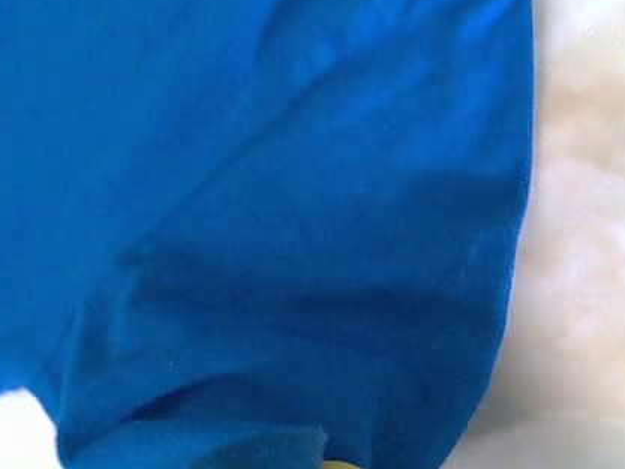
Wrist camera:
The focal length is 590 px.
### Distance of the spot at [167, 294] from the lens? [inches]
Somewhere near 7.2in.

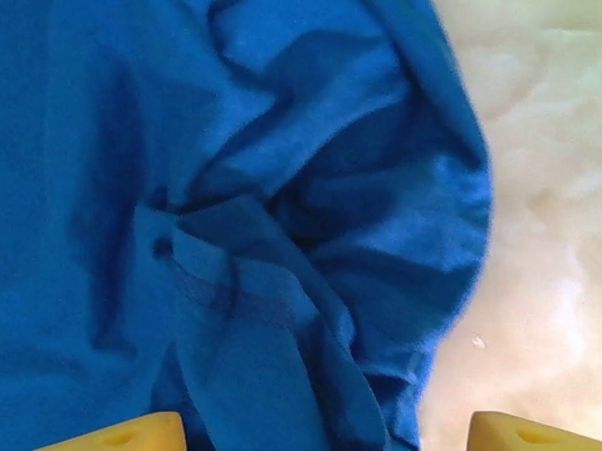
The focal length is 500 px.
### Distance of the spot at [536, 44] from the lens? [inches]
Somewhere near 7.6in.

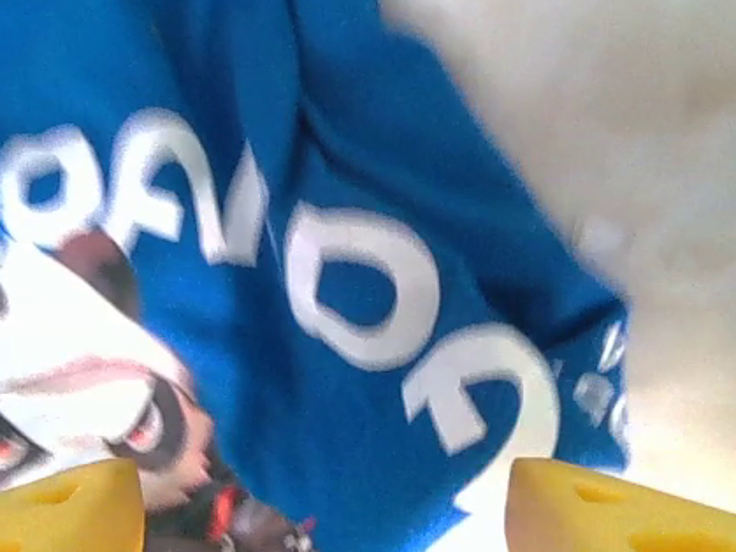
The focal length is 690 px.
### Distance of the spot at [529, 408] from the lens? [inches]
Somewhere near 4.9in.

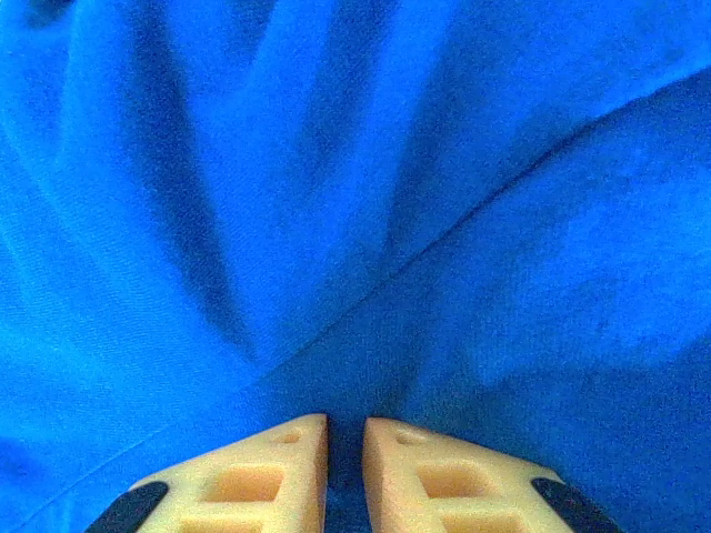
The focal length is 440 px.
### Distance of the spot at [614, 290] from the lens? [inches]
Somewhere near 2.5in.

